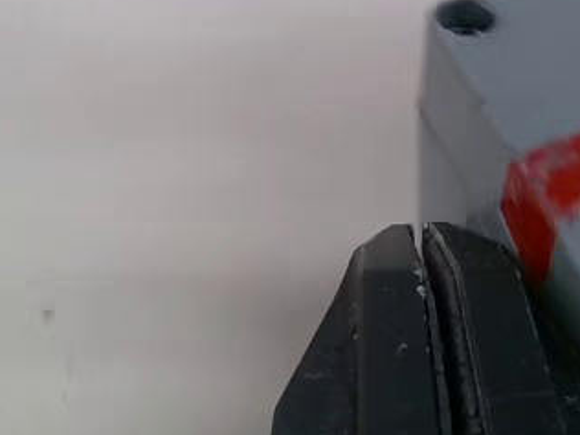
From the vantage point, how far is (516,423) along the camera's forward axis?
0.198ft

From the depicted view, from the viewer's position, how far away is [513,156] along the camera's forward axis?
0.075 m

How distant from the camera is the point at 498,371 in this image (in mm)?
65

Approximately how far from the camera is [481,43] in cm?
8.6

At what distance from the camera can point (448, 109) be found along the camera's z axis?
0.301ft

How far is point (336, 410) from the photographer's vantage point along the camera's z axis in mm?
65

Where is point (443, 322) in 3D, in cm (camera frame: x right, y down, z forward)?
(1.6, 1.1, 7.4)

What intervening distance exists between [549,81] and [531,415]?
0.039 metres

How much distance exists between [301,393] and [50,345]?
0.084 meters

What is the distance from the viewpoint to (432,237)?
0.085 metres

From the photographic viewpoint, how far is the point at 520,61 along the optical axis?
0.084 meters

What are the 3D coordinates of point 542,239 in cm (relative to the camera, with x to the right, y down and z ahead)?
(2.6, 0.2, 7.2)

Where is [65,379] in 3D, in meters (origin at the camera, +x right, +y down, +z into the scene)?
(-0.040, 0.029, 0.134)

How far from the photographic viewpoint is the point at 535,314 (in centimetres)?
7.3

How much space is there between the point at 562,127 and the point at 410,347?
0.098ft
